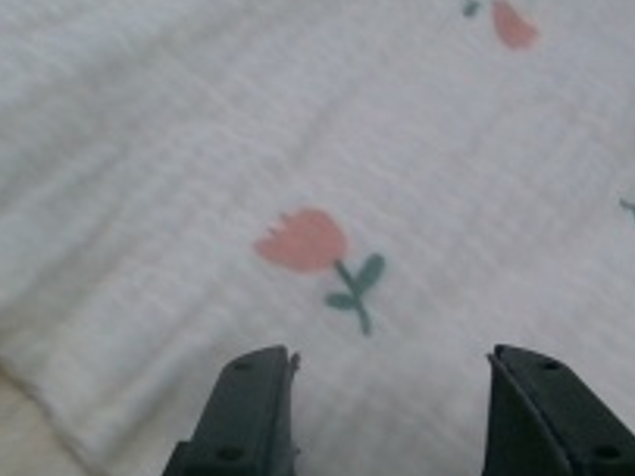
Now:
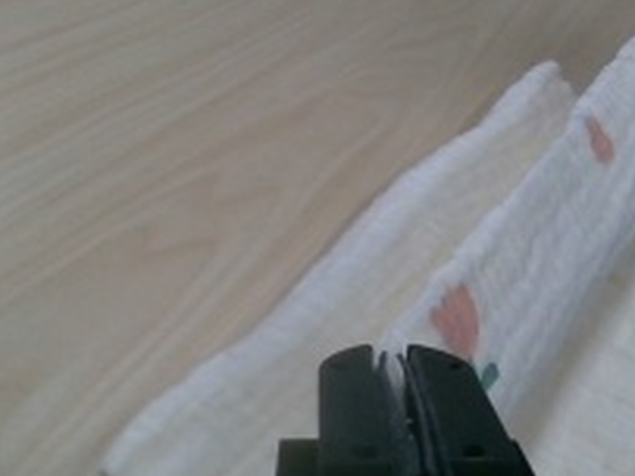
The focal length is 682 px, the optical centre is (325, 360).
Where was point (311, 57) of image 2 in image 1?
out of view
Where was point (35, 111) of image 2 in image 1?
out of view
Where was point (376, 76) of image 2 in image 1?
out of view
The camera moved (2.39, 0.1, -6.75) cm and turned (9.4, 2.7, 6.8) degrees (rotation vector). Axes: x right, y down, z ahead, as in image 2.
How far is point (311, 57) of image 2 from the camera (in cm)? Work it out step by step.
In image 1: out of view, so can't triangulate
Depth ≈ 32.6 cm
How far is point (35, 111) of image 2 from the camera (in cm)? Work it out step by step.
In image 1: out of view, so can't triangulate
Depth ≈ 26.3 cm
